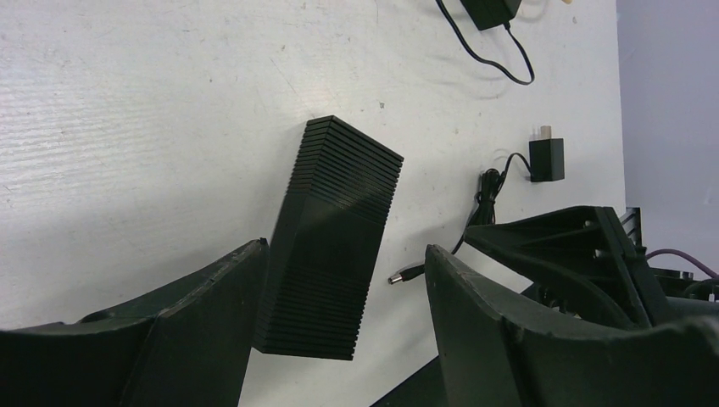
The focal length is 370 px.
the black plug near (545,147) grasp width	0.038 metres
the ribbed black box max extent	0.137 metres
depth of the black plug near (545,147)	0.412 metres
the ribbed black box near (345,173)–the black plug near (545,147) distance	0.293 metres
